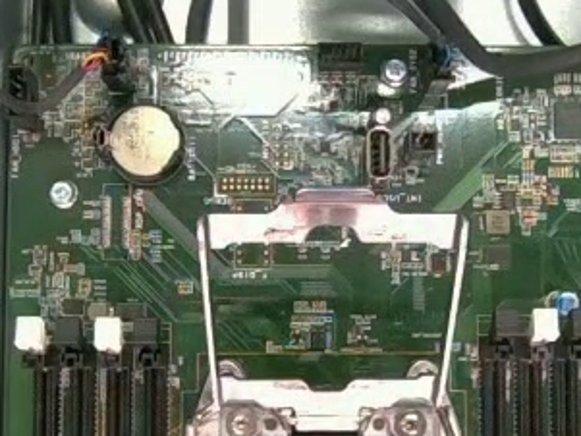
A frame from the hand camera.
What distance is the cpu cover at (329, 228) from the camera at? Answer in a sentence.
It's 21.8 centimeters away.
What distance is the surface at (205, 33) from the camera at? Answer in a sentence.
It's 24.5 centimeters away.
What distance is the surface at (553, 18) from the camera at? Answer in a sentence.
It's 24.3 centimeters away.
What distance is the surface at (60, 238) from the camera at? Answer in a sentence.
It's 21.9 centimeters away.
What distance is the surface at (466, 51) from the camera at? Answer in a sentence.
It's 20.3 centimeters away.
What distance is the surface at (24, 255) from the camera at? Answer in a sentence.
It's 21.8 centimeters away.
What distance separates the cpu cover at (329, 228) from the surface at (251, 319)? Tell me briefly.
Looks like 3.4 centimeters.
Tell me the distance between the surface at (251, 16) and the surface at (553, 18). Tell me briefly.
roughly 9.3 centimeters
